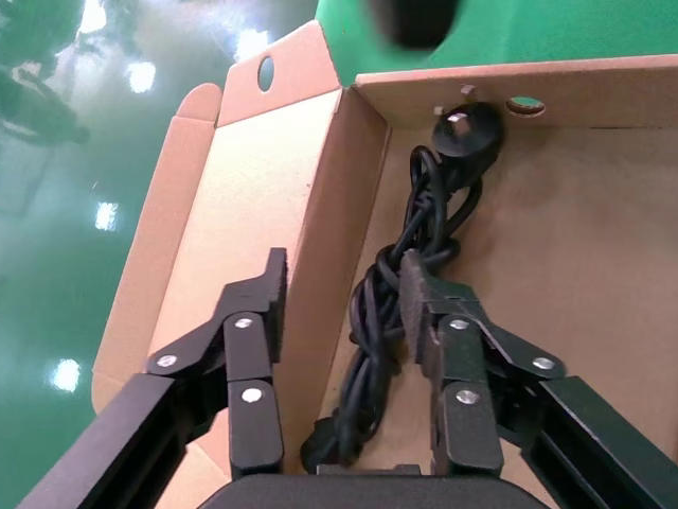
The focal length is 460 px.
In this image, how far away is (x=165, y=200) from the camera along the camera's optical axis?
39.9 centimetres

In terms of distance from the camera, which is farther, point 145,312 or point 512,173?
point 145,312

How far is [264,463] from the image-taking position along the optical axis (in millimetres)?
80

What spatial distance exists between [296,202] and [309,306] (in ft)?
0.205

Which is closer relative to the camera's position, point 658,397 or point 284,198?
point 658,397

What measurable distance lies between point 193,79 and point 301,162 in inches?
9.49

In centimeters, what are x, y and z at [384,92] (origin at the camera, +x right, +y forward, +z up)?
(2.5, 26.2, 9.1)

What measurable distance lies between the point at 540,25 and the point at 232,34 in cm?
28.9

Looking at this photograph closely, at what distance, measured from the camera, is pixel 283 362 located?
9.92 inches

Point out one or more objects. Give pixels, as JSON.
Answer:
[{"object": "power cord", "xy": [386, 278]}]

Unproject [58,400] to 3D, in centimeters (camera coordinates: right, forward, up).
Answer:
(-28.8, 45.6, -15.0)

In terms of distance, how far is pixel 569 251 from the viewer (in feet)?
0.746

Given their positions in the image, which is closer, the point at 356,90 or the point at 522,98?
the point at 522,98

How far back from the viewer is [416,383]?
248mm

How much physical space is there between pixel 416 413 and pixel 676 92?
18.4 centimetres

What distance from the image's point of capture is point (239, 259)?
1.011 feet

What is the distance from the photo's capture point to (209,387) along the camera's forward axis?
0.110 meters

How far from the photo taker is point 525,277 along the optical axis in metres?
0.233
